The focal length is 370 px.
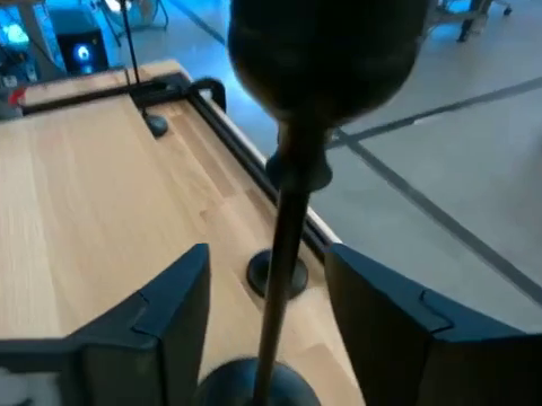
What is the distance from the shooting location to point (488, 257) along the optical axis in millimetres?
1565

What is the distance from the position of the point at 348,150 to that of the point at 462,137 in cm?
71.3

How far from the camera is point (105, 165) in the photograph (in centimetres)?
31.0

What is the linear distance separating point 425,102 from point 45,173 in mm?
2579

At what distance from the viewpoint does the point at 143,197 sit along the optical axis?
0.930 ft

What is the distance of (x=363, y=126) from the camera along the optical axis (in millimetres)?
2235

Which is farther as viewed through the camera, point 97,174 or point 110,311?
point 97,174

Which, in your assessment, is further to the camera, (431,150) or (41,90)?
(431,150)

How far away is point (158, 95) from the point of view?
2.161ft

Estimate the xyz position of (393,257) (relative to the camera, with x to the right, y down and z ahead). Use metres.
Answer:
(0.490, 0.221, 1.525)

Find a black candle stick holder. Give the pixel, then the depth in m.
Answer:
(279,244), 0.081 m

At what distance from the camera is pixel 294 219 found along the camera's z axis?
0.08 meters

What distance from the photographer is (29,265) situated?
23.1cm

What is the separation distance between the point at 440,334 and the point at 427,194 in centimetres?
190.5

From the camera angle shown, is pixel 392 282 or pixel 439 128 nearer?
pixel 392 282

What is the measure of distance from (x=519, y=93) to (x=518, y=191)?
3.735 feet

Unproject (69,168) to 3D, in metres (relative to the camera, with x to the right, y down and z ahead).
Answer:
(-0.174, -0.030, 0.303)

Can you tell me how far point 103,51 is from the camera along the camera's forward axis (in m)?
1.95
